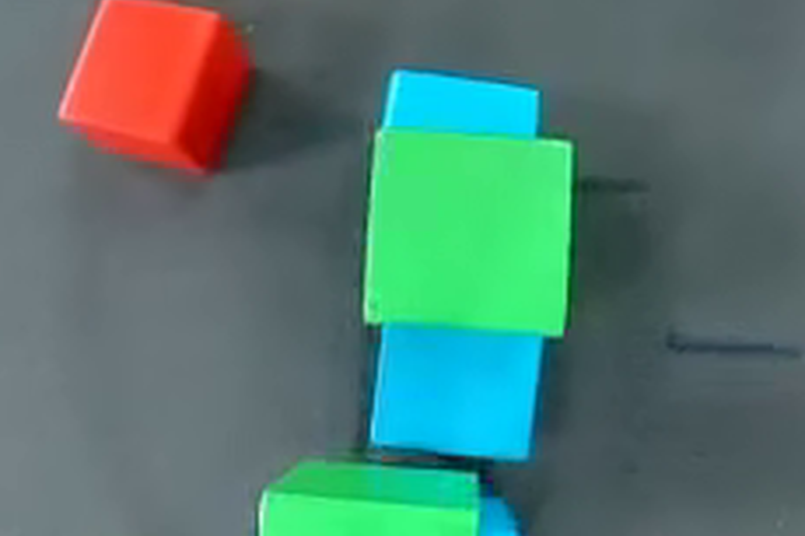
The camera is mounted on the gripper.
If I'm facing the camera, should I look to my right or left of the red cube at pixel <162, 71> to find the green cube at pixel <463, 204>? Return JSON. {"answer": "left"}
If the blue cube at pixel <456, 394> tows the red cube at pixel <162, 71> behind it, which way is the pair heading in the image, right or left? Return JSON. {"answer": "right"}
